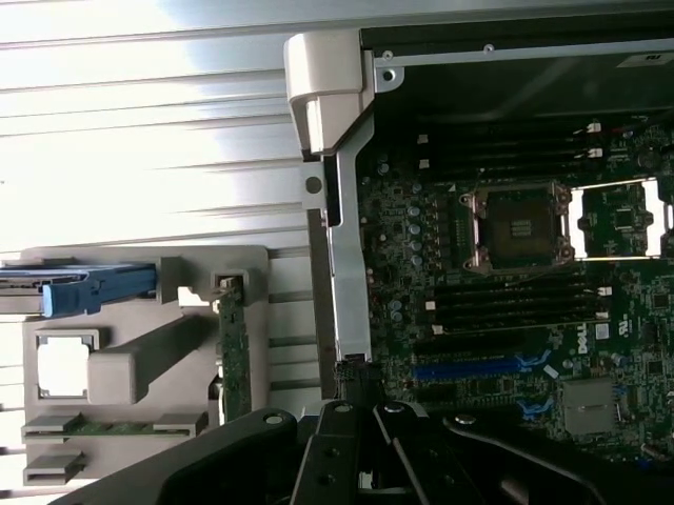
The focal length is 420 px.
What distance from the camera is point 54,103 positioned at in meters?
0.37

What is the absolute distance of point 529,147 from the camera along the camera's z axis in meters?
0.35

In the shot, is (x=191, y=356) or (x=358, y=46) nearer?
(x=358, y=46)

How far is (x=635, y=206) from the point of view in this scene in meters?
0.35

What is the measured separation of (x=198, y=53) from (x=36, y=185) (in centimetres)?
18.9

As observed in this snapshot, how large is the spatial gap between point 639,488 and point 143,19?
0.44 meters

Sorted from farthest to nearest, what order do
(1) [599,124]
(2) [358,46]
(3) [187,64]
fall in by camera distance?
1. (3) [187,64]
2. (1) [599,124]
3. (2) [358,46]

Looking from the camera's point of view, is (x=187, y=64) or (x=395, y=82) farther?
(x=187, y=64)

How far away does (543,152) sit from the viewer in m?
0.35

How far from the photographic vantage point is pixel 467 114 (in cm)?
33.0

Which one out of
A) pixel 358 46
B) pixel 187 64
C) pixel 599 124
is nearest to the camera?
pixel 358 46

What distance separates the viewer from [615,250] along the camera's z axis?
355 mm

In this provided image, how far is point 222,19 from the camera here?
36.1 centimetres

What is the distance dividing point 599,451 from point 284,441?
380 millimetres

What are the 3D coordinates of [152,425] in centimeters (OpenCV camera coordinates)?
(-15.9, 14.6, 35.6)

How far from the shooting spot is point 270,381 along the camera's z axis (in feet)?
1.22

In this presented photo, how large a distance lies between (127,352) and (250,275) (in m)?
0.12

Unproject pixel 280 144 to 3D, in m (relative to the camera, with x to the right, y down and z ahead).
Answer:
(-0.049, -0.100, 0.366)

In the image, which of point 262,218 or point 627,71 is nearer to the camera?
point 627,71

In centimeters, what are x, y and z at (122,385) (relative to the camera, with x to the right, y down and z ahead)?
(-11.8, 7.1, 22.7)

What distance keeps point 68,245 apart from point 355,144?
0.30 m

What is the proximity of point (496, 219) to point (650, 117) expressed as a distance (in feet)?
0.52

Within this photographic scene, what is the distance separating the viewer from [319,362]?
357mm
